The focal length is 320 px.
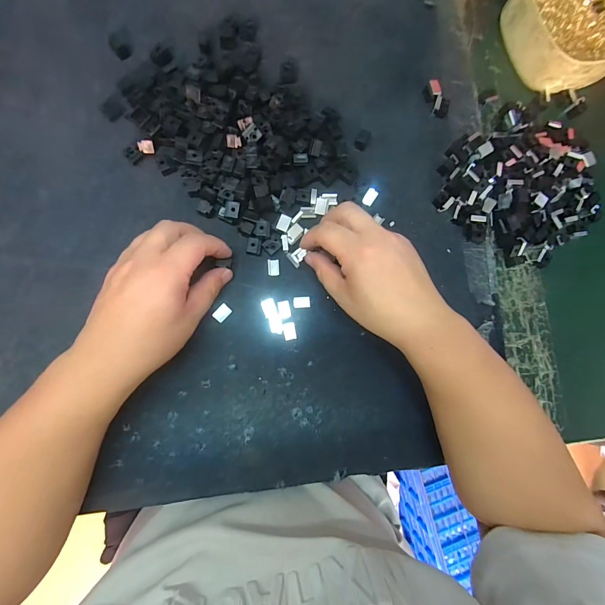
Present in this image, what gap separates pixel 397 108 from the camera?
36.9cm

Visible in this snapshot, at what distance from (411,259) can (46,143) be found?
36.8cm

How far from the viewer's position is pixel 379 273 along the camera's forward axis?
0.813 feet

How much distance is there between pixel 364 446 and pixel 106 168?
0.380 metres

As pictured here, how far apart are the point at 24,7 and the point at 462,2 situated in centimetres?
49.5

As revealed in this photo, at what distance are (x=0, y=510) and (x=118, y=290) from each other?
0.527 feet

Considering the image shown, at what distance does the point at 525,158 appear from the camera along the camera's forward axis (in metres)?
0.353

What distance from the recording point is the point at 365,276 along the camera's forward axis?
9.81 inches

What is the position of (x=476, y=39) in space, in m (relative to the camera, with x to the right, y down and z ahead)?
(0.218, -0.330, 0.397)

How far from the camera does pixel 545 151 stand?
370 mm

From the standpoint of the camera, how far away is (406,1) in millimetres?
376

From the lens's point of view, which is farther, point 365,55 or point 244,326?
point 365,55

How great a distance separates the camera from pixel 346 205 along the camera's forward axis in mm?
277

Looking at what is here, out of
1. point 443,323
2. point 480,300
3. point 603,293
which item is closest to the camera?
point 443,323

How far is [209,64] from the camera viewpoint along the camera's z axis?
0.332 m

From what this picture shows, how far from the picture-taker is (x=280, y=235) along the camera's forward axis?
32.1cm

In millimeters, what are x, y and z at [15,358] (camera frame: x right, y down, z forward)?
(-262, 51, 289)

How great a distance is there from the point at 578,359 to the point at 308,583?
47.8 centimetres

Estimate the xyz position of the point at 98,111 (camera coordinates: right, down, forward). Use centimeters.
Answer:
(-20.7, -19.4, 32.1)

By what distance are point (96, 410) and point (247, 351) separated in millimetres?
130

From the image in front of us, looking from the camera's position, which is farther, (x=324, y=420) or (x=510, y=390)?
(x=324, y=420)

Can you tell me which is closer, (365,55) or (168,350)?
(168,350)

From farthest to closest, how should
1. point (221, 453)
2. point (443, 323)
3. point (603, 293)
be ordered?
point (603, 293) > point (221, 453) > point (443, 323)
